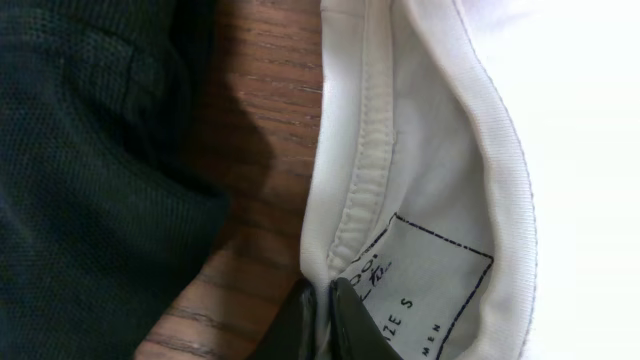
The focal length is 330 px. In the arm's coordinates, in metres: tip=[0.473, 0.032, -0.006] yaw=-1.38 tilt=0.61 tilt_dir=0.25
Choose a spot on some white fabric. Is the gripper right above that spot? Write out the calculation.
White fabric: pixel (514, 88)
Going straight down, the gripper lands at: (319, 295)
Offset right in the picture ≈ 0.060 m
Offset up in the picture ≈ 0.064 m
Picture right, in the arm's axes = (cos(yaw), sin(yaw)) = (cos(-1.38), sin(-1.38)) = (0.190, -0.982)
Picture up, in the arm's axes = (-sin(yaw), cos(yaw)) = (0.982, 0.190)
Move = offset right × picture right + offset up × picture up = 0.060 × (0.190, -0.982) + 0.064 × (0.982, 0.190) = (0.074, -0.047) m
Goal = tip + move = (0.473, 0.032) + (0.074, -0.047) = (0.547, -0.015) m
Distance to move = √(0.074² + (-0.047)²) = 0.088 m
Lined up (within 0.02 m)? 0.088 ≥ 0.02, so no
